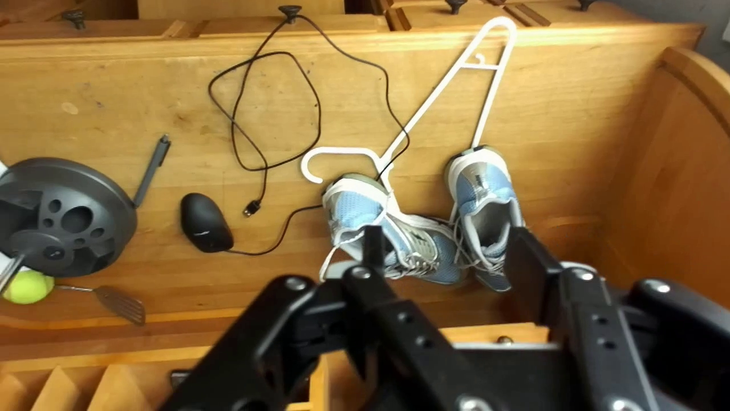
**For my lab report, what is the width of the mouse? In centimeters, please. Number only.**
6.1

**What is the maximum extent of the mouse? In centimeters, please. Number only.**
10.0

